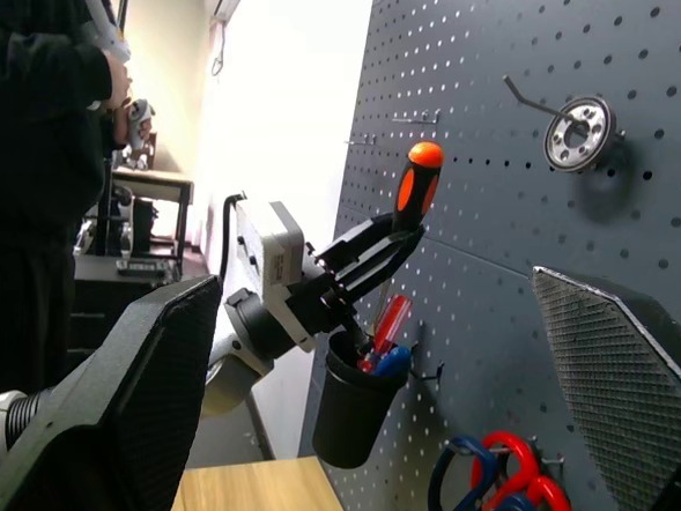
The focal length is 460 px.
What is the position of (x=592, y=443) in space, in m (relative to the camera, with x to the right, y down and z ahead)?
(0.046, 0.034, 0.082)

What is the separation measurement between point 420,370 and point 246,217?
0.28 meters

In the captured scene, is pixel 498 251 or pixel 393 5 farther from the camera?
pixel 393 5

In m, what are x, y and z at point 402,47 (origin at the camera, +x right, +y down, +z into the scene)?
(0.075, -0.249, 0.545)

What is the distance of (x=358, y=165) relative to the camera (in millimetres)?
649

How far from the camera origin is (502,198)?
374 millimetres

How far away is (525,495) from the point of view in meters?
0.28

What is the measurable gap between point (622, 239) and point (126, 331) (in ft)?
0.96

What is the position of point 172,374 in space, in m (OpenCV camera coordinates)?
(-0.027, 0.019, 0.074)

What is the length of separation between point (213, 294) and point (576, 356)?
74 millimetres

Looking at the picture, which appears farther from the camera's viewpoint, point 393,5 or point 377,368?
point 393,5

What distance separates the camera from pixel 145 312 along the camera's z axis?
76 mm

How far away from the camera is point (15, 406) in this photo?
302mm

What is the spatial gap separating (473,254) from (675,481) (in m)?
0.35

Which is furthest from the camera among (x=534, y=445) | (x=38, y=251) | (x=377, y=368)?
(x=38, y=251)

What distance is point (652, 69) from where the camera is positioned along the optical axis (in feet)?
0.88

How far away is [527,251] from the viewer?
1.136 feet

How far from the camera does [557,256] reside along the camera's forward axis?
0.32 m

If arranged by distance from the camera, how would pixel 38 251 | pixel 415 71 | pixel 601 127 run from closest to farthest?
pixel 601 127 → pixel 415 71 → pixel 38 251

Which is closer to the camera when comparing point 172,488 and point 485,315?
point 172,488

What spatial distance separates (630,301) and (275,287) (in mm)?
229

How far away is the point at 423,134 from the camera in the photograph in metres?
0.49

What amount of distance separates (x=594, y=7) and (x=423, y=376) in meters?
0.34
